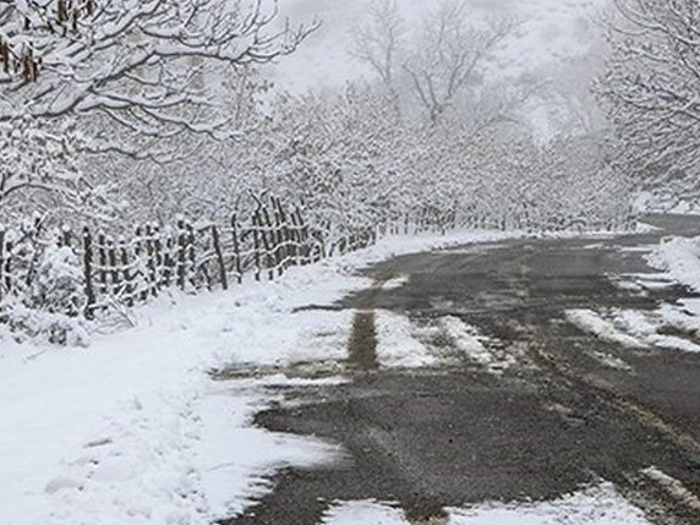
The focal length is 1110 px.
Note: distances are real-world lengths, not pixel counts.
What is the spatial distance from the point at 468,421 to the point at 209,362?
4463 mm

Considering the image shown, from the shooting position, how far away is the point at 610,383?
11374mm

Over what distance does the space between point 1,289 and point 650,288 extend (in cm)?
1272

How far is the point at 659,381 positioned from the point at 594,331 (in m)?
4.17

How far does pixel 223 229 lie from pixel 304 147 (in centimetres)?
1004

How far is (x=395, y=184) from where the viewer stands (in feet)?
186

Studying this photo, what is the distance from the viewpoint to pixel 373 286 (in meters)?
23.9

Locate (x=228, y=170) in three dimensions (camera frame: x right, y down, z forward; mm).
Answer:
(-3359, -2549, 31279)

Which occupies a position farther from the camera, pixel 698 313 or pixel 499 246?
pixel 499 246

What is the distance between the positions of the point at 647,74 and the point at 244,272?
11.0 metres

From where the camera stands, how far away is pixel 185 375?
39.9ft

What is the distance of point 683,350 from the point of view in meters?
13.5

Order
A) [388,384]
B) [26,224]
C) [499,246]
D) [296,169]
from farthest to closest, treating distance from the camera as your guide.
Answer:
[499,246] > [296,169] > [26,224] > [388,384]

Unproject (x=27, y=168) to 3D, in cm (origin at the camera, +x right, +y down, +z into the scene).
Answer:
(-487, -143, 1729)

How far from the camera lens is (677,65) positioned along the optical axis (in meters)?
20.6

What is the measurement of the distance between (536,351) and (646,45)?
10.8 m

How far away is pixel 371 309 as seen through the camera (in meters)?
19.3

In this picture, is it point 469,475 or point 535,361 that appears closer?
point 469,475

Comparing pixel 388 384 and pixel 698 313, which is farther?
pixel 698 313

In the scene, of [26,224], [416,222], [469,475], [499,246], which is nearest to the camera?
[469,475]

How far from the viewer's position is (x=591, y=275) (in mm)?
25322

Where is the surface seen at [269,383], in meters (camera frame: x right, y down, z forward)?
(-0.85, 1.31, 12.03)

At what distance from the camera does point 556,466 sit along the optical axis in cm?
805
